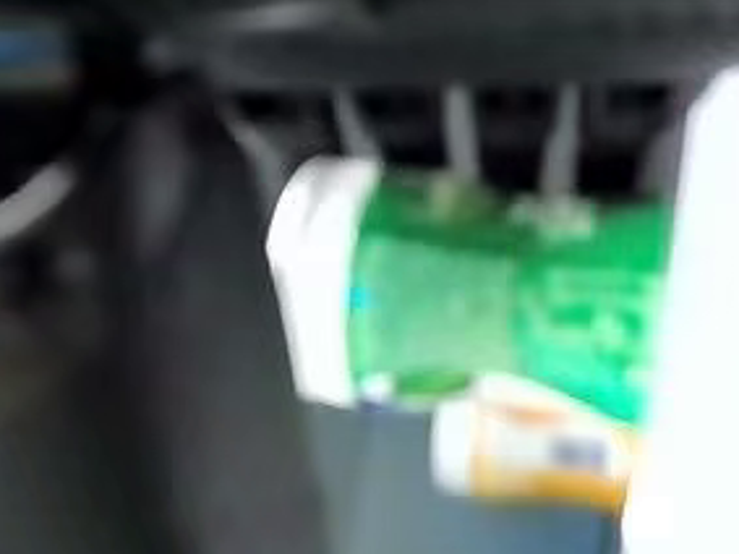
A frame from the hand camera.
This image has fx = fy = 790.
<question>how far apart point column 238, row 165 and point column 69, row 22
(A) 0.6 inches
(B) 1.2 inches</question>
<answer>A</answer>
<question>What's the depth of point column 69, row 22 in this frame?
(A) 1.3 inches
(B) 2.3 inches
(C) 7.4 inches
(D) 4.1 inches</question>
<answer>B</answer>
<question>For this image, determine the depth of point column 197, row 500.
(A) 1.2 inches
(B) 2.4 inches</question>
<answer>B</answer>
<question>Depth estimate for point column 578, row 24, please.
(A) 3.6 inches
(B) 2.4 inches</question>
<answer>B</answer>
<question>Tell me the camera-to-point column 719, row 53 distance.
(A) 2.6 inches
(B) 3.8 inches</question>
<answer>A</answer>
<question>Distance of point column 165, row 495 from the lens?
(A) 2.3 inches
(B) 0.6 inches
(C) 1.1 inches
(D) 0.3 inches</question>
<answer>A</answer>
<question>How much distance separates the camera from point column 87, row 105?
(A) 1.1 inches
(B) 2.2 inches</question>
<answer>B</answer>
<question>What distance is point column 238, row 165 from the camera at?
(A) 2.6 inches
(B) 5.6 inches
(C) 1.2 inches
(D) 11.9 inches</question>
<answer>A</answer>
